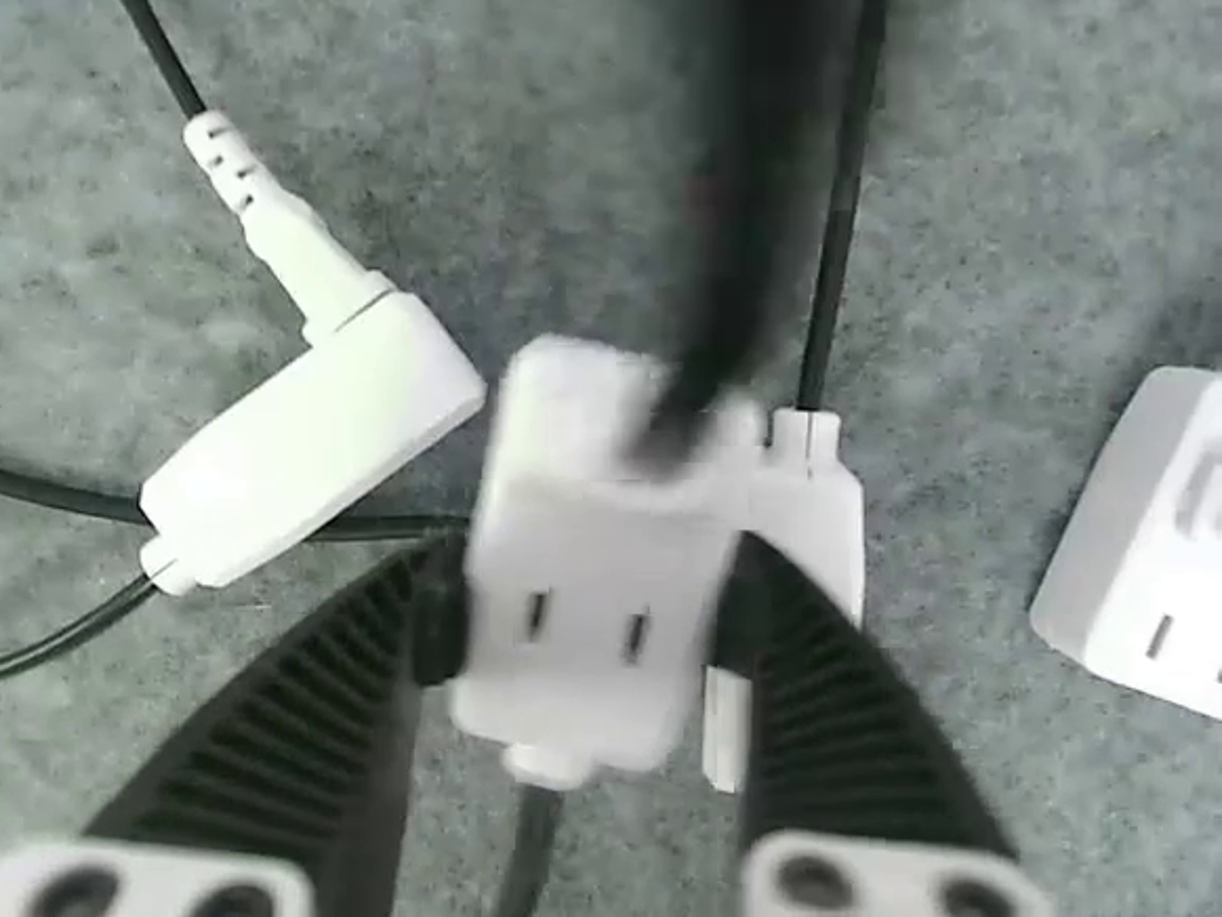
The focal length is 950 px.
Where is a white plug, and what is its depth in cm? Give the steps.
Location: (598, 560)
Opposite edges: (536, 782), (646, 359)
Size in pixels = sqrt((646 - 536)**2 + (782 - 359)**2) = 437 px
True size ~ 5.8 cm
Distance from the camera = focal length * true size / size in pixels = 950 * 5.8 / 437 = 12.6 cm
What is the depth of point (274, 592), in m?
0.17
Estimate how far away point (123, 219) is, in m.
0.16
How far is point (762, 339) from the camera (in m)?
0.16
